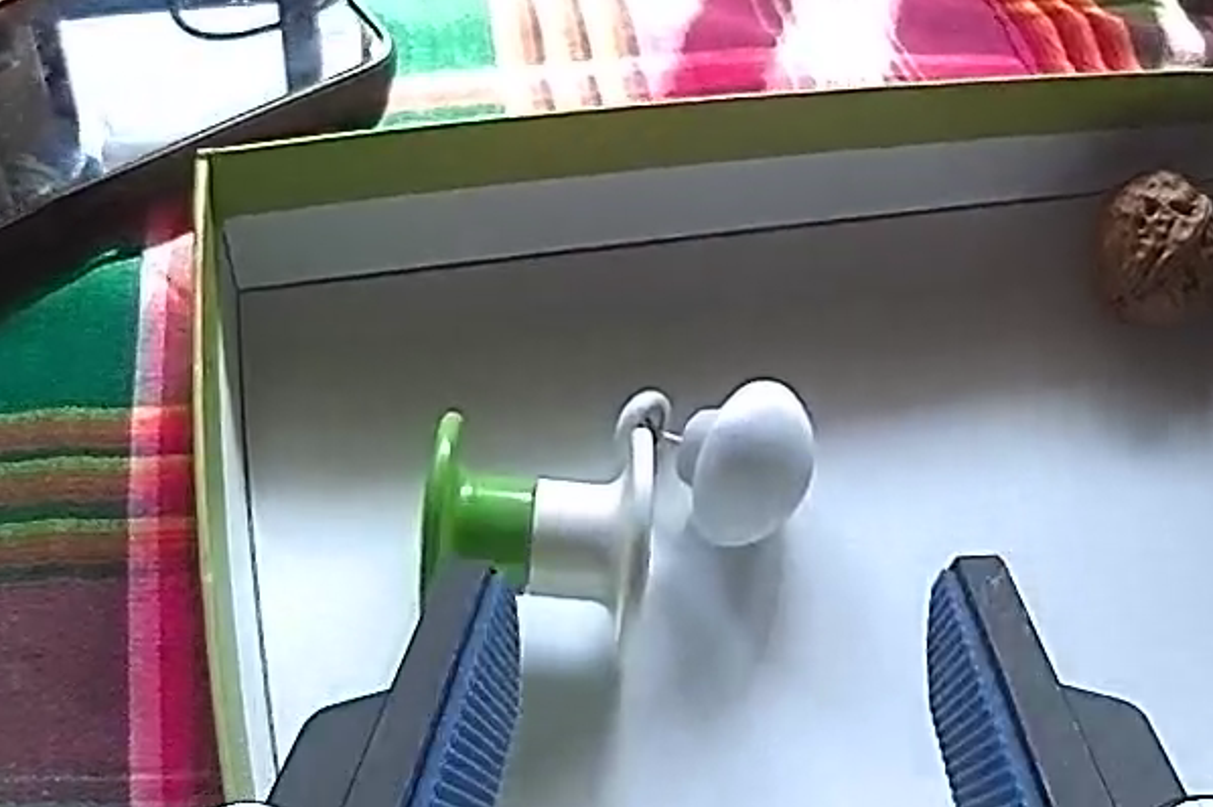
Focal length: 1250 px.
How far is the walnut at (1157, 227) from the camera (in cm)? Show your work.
Actual span ≈ 2.9 cm
Edges: (1157, 171), (1157, 321)
Apparent span = 321 − 171 = 150 px
Depth = focal length × actual span ÷ apparent span = 1250 × 2.9 ÷ 150 = 24.2 cm
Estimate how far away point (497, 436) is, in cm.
20.2
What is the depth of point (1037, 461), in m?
0.215
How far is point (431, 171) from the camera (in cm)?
20.5
